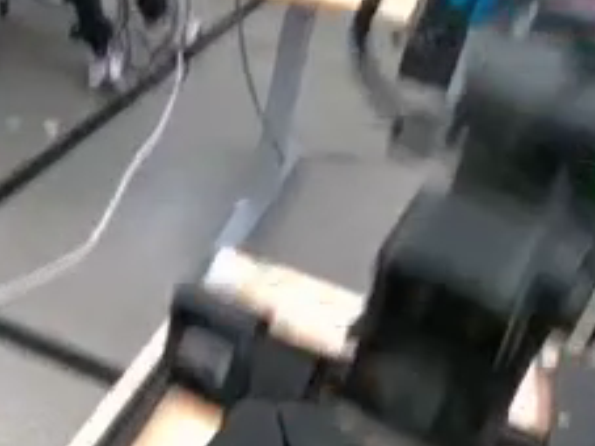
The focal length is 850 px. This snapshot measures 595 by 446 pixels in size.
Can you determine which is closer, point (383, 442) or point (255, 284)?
point (383, 442)

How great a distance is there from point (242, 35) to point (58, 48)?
2.635 feet

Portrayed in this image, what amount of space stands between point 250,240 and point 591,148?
214.2cm

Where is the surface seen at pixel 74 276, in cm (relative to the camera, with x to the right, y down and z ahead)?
(-57.7, 13.9, 213.6)

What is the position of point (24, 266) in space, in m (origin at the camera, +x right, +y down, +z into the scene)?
(-0.705, 0.111, 2.124)

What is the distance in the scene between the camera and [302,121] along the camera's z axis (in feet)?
10.191

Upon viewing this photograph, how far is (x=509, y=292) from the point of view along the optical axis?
0.920ft

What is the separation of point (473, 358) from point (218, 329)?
1.513 ft

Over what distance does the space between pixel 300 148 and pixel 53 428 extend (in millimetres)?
1509

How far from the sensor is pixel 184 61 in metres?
3.320

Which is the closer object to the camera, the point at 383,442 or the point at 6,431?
the point at 383,442

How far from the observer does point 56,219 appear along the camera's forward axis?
2.320 m

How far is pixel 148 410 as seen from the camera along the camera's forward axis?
0.656 metres

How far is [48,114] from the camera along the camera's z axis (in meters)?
2.806

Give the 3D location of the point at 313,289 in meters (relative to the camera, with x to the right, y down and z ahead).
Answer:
(0.013, 0.067, 0.846)

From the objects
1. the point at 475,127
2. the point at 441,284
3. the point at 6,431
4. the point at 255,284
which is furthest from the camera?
the point at 6,431

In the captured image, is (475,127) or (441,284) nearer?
(441,284)

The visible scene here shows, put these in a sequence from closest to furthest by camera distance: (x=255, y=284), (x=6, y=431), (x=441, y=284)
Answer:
(x=441, y=284)
(x=255, y=284)
(x=6, y=431)

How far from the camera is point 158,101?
3024 millimetres

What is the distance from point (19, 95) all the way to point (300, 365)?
2.419 metres

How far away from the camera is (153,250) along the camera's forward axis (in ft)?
7.528

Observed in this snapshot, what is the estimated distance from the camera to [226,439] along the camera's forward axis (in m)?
0.090

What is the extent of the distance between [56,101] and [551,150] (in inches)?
108.83
